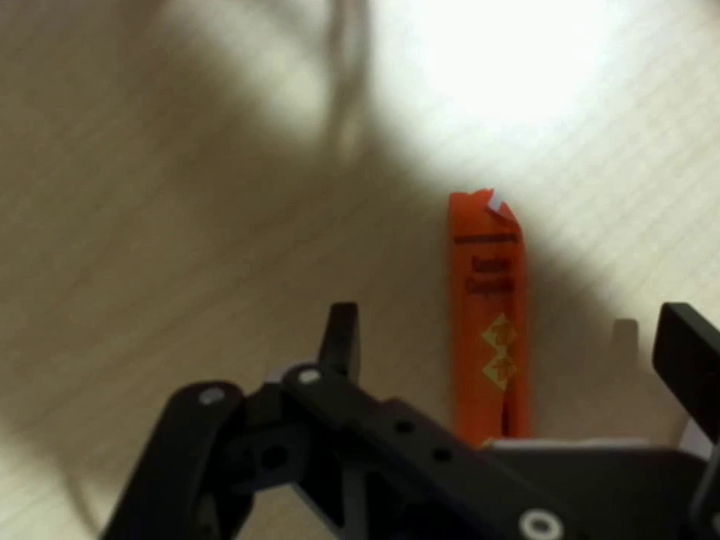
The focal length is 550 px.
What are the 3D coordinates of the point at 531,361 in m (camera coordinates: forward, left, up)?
(0.189, -0.060, -0.032)

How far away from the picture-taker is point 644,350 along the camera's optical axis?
183 mm

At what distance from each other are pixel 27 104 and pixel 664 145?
8.58 inches

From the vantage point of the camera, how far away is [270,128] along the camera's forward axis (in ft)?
0.632

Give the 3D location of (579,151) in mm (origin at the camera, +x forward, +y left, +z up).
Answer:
(178, -73, 40)

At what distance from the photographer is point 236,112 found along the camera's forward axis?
0.194 meters

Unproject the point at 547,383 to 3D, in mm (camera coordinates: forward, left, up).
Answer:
(190, -67, -40)

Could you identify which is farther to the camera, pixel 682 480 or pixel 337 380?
pixel 337 380

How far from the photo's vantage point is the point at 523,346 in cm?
18.6

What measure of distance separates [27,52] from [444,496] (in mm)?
207

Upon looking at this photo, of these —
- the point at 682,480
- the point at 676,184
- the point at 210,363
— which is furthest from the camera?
the point at 210,363

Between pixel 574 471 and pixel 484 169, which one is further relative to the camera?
pixel 484 169

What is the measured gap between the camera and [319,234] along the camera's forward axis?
19.5cm

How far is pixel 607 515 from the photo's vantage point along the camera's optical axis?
0.258 ft

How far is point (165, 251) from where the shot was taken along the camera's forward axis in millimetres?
204

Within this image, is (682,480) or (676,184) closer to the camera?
(682,480)

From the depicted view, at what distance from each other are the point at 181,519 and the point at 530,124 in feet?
0.504

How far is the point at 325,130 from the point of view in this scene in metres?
0.190

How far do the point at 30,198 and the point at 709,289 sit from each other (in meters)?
0.239

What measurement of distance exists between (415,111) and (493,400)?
103mm

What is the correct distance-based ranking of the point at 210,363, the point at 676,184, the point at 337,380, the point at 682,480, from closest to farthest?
the point at 682,480, the point at 337,380, the point at 676,184, the point at 210,363

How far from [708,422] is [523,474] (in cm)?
7.2

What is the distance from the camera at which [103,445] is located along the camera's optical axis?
0.217m
